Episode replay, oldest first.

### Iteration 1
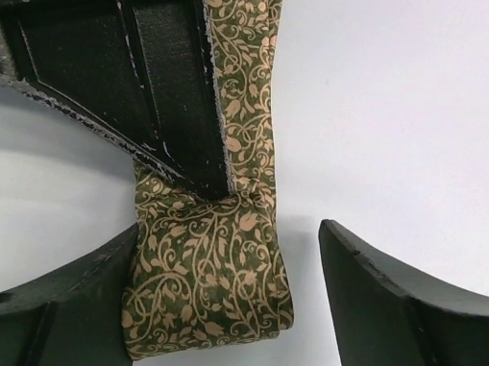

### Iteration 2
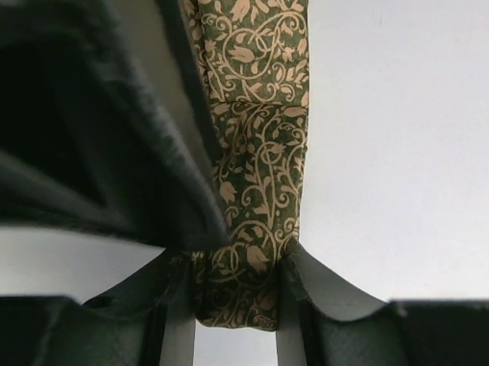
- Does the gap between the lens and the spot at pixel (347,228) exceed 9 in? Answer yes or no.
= no
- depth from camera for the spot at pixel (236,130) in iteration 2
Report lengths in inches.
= 4.8
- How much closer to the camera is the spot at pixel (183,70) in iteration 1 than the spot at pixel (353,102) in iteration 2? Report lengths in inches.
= 1.0
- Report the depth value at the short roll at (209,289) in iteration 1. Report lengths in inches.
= 4.7
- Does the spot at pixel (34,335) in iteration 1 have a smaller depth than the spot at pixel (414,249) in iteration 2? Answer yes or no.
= yes
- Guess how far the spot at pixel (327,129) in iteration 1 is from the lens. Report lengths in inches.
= 6.9
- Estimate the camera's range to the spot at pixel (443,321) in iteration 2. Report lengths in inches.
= 1.3
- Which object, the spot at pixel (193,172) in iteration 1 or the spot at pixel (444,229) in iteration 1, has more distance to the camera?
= spot at pixel (444,229) in iteration 1
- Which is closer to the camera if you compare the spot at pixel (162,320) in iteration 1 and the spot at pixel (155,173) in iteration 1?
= spot at pixel (162,320) in iteration 1
